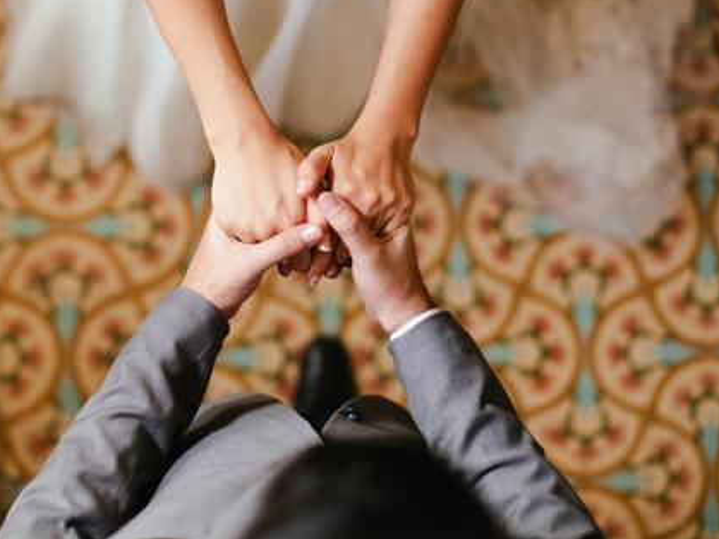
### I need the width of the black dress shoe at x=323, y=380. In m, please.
0.09

